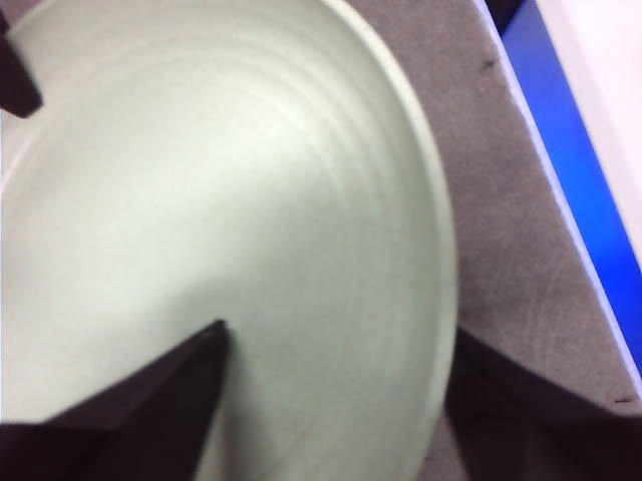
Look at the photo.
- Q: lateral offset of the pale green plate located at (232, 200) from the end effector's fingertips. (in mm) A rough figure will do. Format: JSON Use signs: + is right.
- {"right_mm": -29}
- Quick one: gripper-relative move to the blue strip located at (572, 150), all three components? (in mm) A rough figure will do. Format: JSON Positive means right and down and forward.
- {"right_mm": 148, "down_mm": -26, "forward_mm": 164}
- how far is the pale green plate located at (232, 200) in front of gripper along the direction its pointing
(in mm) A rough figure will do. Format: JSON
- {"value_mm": 17}
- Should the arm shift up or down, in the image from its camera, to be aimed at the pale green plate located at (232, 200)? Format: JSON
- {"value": "up"}
